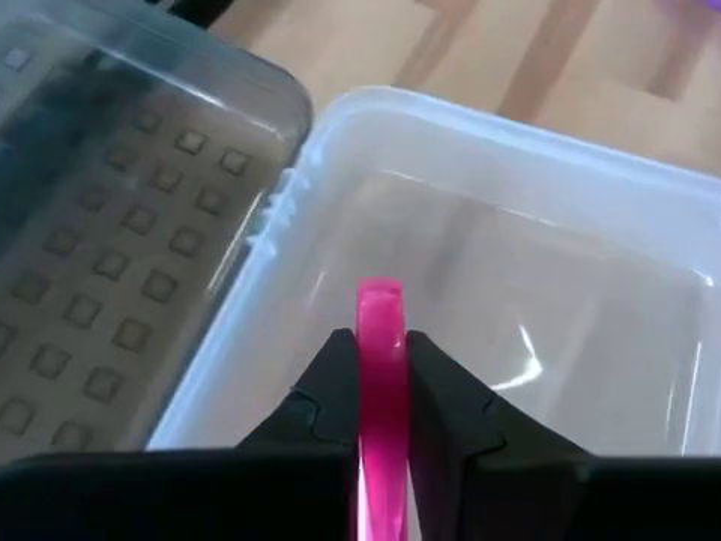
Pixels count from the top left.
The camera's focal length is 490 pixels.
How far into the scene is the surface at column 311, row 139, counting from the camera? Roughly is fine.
Depth: 6 inches.
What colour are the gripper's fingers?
The gripper's fingers are black.
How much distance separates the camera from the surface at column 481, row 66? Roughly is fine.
Around 8 inches.
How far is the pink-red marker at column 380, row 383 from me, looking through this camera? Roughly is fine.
Estimated at 4 inches.
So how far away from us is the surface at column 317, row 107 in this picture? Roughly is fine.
The camera is 8 inches from the surface at column 317, row 107.
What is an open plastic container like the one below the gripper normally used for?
Storing or holding things
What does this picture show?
A black gripper holds a bright pink stick-like object above a clear plastic container, with another see-through container beside it on a wooden surface.
